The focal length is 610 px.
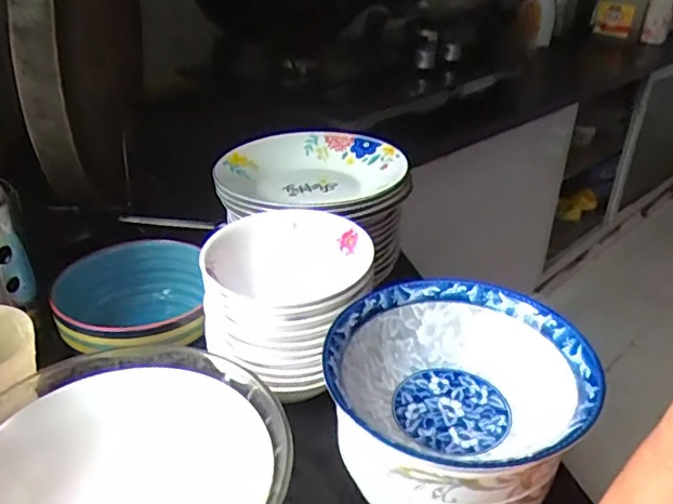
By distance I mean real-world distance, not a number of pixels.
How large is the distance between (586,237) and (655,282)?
1.162ft

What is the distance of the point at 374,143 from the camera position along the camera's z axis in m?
0.684

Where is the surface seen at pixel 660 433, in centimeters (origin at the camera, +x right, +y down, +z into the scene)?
(17.1, 9.5, 32.2)

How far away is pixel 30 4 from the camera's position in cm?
51.5

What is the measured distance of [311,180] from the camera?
65.9cm

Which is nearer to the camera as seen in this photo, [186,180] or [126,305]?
[126,305]

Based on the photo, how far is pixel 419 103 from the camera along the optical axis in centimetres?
113.5

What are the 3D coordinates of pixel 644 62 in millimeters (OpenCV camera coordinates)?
(978, -603, 1942)

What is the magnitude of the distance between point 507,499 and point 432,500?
0.046 meters

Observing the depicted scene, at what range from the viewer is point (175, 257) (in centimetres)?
62.6

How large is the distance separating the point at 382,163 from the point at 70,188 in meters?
0.339

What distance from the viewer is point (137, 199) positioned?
125.1 cm

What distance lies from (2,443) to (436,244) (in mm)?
1018

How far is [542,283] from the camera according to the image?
1.850 m

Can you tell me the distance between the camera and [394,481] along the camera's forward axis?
1.210ft

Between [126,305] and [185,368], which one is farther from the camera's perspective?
[126,305]

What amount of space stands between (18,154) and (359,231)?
1.547 feet

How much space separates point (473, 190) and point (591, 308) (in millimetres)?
811

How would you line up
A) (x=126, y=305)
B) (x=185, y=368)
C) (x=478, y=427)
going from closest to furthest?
1. (x=478, y=427)
2. (x=185, y=368)
3. (x=126, y=305)

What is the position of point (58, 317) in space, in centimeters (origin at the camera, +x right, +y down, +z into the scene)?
(-23.1, 5.5, 50.9)

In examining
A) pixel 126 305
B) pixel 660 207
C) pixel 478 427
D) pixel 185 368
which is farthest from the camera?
pixel 660 207

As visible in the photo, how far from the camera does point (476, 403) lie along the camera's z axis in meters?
0.431

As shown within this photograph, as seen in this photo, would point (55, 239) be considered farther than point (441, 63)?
No
